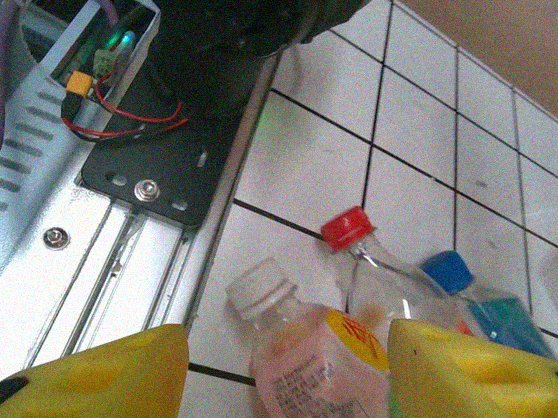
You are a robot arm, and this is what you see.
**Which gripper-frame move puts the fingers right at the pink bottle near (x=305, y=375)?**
Roughly 0.9 cm to the right, 5.3 cm down and 3.0 cm forward.

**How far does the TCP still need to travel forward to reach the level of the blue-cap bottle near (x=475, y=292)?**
Looks like 16.5 cm.

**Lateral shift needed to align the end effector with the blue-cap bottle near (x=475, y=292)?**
16.7 cm to the right or so.

